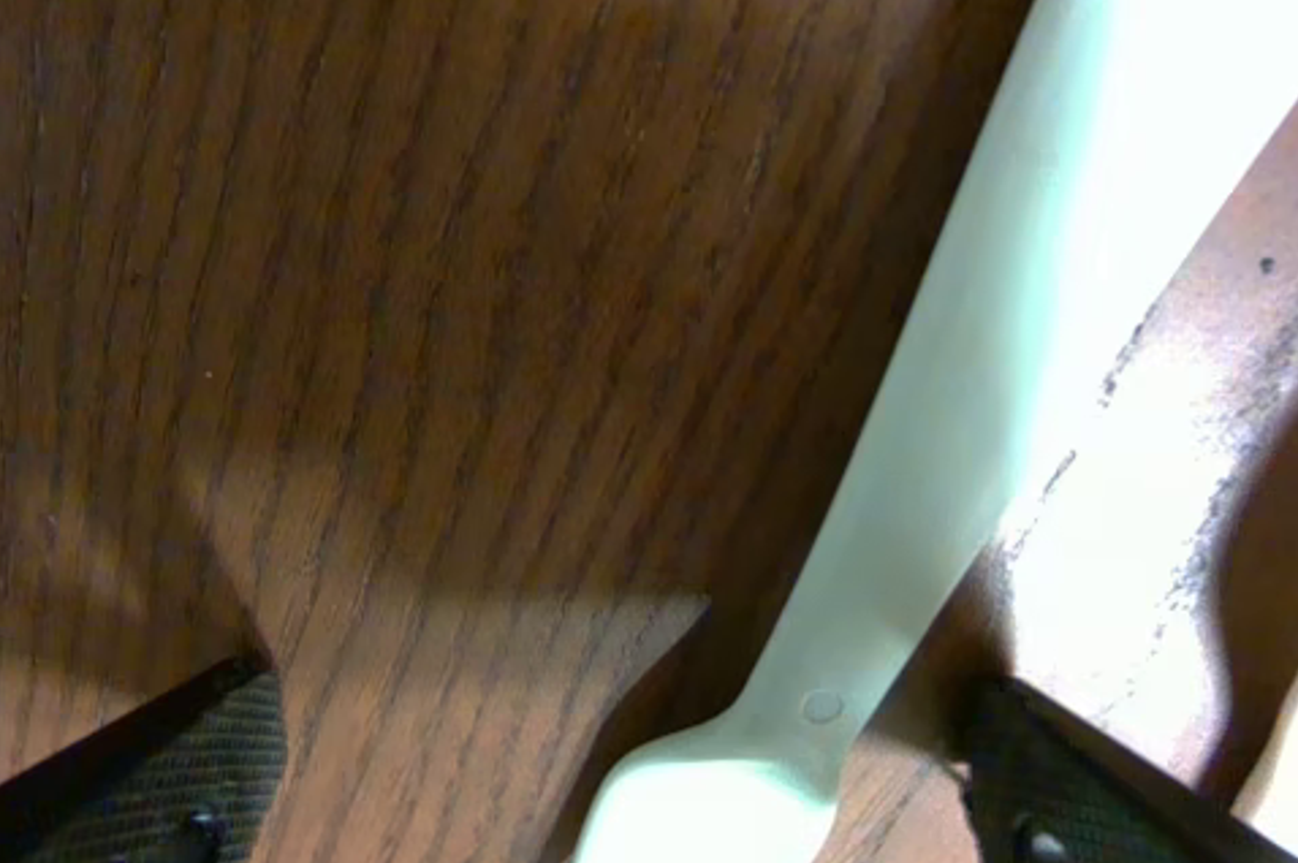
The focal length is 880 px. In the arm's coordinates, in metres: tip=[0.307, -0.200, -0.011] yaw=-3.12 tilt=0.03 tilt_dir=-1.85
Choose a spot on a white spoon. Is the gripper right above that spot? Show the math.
White spoon: pixel (1182, 28)
Going straight down, the gripper lands at: (614, 735)
Offset right in the image ≈ 0.041 m
Offset up in the image ≈ 0.070 m
Image right, in the arm's axes = (cos(yaw), sin(yaw)) = (cos(-3.12), sin(-3.12)) = (-1.000, -0.022)
Image up, in the arm's axes = (-sin(yaw), cos(yaw)) = (0.022, -1.000)
Move = offset right × image right + offset up × image up = 0.041 × (-1.000, -0.022) + 0.070 × (0.022, -1.000) = (-0.039, -0.071) m
New position = tip + move = (0.307, -0.200) + (-0.039, -0.071) = (0.268, -0.271) m
Length of the move = √((-0.039)² + (-0.071)²) = 0.081 m
Lined up (within 0.02 m)? 0.081 ≥ 0.02, so no
